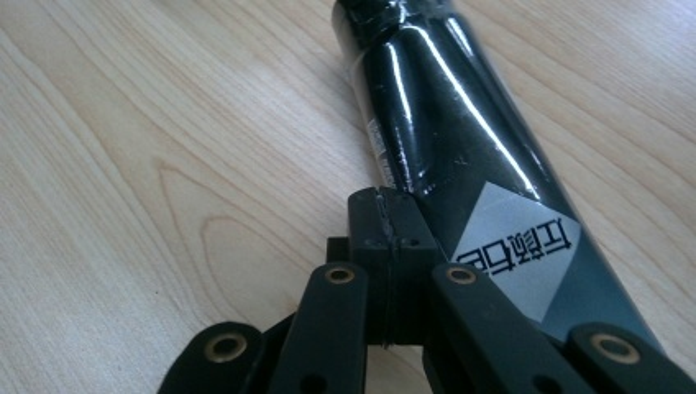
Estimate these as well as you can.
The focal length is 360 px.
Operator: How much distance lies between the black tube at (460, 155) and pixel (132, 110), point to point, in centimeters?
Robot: Straight line: 12.5 cm.
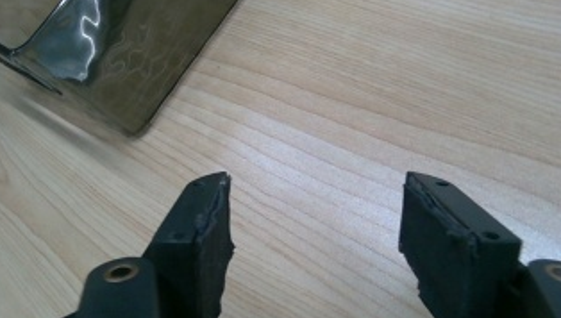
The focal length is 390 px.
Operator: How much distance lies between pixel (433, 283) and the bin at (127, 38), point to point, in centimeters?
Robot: Straight line: 18.3 cm.
